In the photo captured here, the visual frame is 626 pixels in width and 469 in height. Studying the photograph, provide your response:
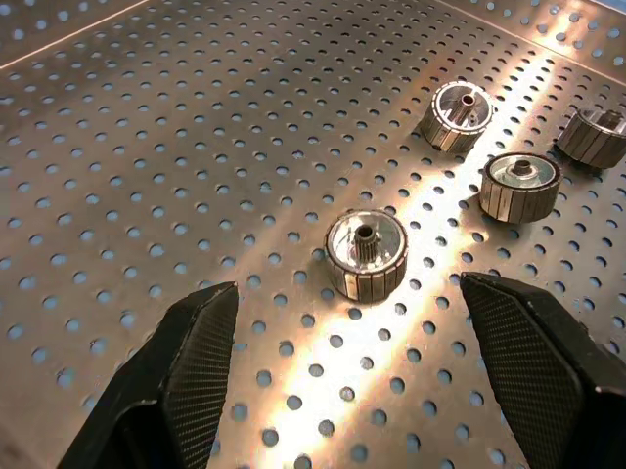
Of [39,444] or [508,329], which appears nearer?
[508,329]

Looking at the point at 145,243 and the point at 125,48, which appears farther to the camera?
the point at 125,48

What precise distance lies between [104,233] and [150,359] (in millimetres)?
173

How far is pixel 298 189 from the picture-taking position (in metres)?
0.24

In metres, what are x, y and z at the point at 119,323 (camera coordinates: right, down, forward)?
(-0.095, 0.042, 0.190)

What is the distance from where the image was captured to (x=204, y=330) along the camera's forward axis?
0.261 feet

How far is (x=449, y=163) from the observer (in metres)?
0.26

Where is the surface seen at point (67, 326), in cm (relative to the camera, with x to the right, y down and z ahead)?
(-11.9, 4.3, 18.7)

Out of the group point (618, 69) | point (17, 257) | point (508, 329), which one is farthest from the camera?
point (618, 69)

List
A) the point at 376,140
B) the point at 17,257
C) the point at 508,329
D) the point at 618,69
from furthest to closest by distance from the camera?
the point at 618,69, the point at 376,140, the point at 17,257, the point at 508,329

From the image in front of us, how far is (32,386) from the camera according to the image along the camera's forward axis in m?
0.17

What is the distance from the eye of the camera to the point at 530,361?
0.07m

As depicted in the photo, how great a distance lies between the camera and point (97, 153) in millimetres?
242

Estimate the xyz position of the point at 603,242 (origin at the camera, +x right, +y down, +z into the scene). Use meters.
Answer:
(0.185, 0.002, 0.240)

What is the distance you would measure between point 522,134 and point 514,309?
255 mm

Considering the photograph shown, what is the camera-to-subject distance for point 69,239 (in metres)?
0.21

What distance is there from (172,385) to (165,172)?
198 millimetres

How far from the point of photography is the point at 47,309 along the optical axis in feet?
0.62

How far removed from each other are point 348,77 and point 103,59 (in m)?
0.19

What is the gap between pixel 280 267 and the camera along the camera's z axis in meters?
0.21

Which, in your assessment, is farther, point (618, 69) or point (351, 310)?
point (618, 69)

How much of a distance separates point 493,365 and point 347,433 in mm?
109

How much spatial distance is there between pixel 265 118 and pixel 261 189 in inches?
2.33
